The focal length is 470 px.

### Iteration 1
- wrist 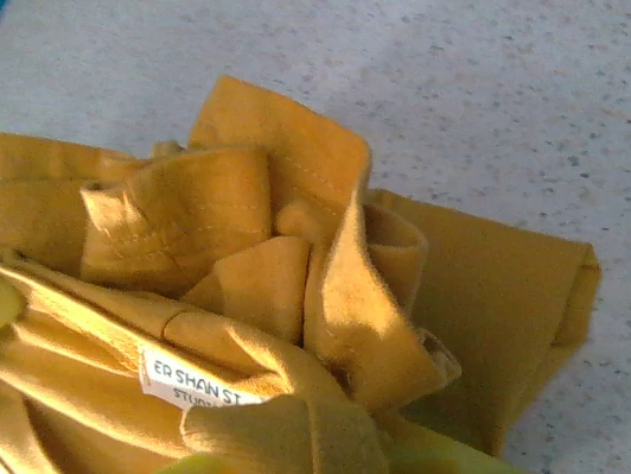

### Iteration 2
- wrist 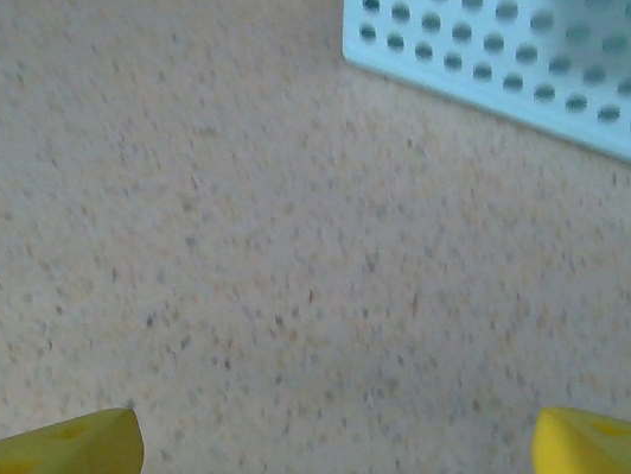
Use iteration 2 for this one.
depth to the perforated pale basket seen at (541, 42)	195 mm.
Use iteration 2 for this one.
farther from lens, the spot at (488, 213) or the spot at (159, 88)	The spot at (159, 88).
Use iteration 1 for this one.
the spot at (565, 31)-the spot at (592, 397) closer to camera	The spot at (592, 397).
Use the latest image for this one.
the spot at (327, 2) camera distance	286 mm.
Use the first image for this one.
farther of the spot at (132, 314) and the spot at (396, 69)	The spot at (396, 69).
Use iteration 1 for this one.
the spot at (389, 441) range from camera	74 mm.
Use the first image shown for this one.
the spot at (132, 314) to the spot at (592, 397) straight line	158 mm.
